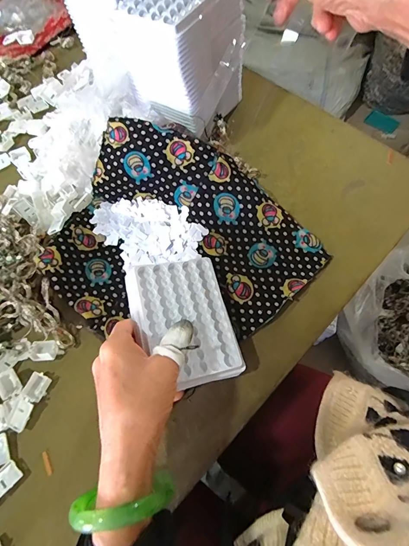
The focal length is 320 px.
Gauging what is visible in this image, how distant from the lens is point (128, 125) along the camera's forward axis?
381 millimetres

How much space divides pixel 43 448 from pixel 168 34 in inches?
16.93

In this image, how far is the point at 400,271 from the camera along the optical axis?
86.3 cm

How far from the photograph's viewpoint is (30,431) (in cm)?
32.3

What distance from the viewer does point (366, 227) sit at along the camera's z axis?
403 millimetres

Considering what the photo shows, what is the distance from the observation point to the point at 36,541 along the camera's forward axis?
289 mm

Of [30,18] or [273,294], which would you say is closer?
[273,294]

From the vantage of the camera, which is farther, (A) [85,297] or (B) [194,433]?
(A) [85,297]

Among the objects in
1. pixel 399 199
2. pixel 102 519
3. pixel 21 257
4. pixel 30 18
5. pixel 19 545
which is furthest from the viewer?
pixel 30 18

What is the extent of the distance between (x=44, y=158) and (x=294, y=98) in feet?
1.234

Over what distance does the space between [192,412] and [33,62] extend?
607 millimetres

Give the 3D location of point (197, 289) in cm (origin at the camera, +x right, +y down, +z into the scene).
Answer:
(-0.7, 1.7, 34.1)

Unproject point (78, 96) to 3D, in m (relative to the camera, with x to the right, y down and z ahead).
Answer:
(-0.147, -0.206, 0.375)

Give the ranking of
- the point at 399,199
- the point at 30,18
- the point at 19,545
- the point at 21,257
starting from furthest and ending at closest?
the point at 30,18, the point at 399,199, the point at 21,257, the point at 19,545

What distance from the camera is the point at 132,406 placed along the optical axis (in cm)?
23.3

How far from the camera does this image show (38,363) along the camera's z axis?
1.144ft

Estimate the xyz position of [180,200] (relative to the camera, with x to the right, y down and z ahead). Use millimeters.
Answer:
(-29, -87, 387)

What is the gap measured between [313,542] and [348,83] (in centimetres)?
152.1

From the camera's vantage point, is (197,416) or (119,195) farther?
(119,195)

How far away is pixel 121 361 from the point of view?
256 millimetres

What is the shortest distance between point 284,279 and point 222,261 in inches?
2.90

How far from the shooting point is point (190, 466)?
30.2 cm

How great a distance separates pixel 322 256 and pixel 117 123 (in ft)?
0.950
